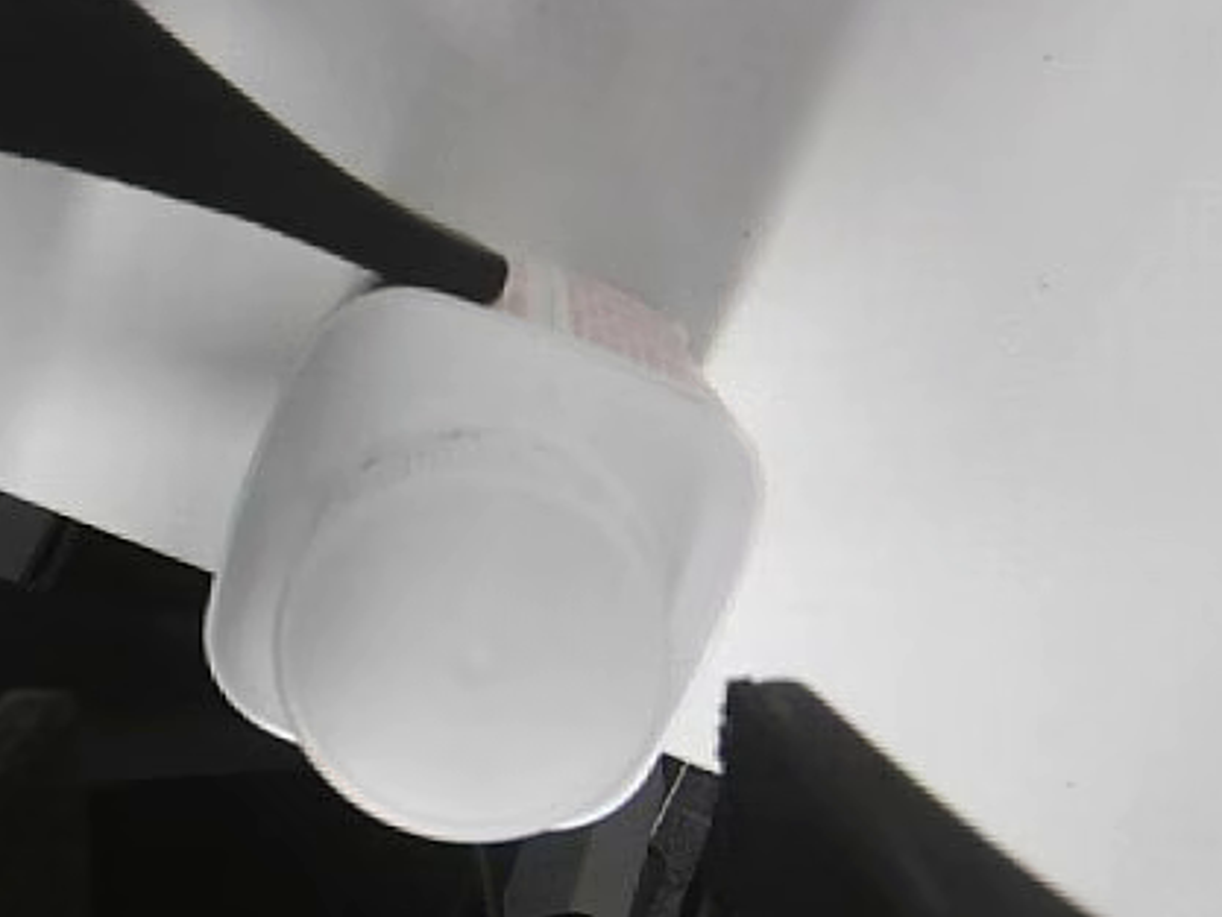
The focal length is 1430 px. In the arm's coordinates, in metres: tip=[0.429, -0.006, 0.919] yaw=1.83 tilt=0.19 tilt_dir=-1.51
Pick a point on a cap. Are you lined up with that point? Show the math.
Cap: at (482, 616)
Going straight down, the gripper lands at: (439, 668)
Offset right in the picture ≈ 0.004 m
Offset up in the picture ≈ 0.005 m
Picture right, in the arm's axes = (cos(yaw), sin(yaw)) = (cos(1.83), sin(1.83)) = (-0.256, 0.967)
Picture up, in the arm's axes = (-sin(yaw), cos(yaw)) = (-0.967, -0.256)
Move = offset right × picture right + offset up × picture up = 0.004 × (-0.256, 0.967) + 0.005 × (-0.967, -0.256) = (-0.006, 0.003) m
New position = tip + move = (0.429, -0.006) + (-0.006, 0.003) = (0.423, -0.003) m
Length of the move = √((-0.006)² + 0.003²) = 0.007 m
Lined up (within 0.02 m)? 0.007 < 0.02, so yes
